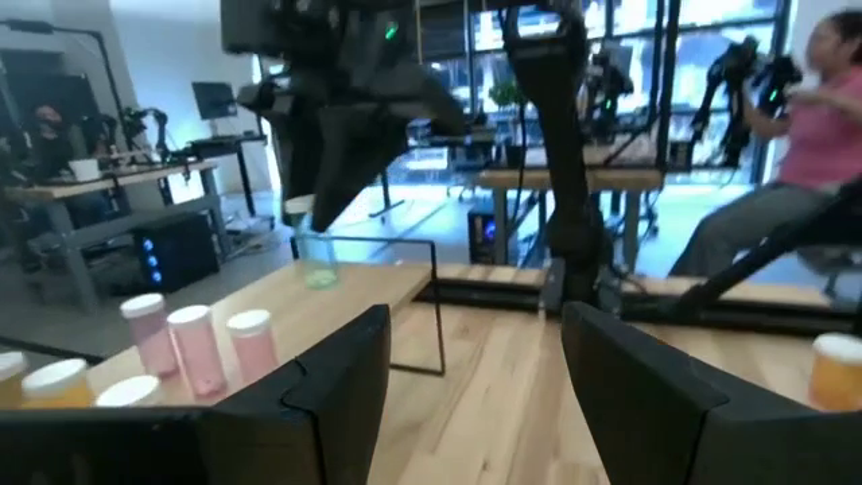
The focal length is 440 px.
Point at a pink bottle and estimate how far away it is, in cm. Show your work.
Pixel: (190, 321)
Opposite edges: (186, 307), (214, 393)
Size in the image = √((214 − 186)² + (393 − 307)²) = 90 px
True size ≈ 6.6 cm
Depth = focal length × true size ÷ size in the image = 440 × 6.6 ÷ 90 = 32.3 cm
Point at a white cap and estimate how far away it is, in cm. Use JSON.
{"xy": [136, 391], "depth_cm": 21.8}
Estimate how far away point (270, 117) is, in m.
0.298
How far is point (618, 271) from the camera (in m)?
0.720
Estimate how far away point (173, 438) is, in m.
0.036
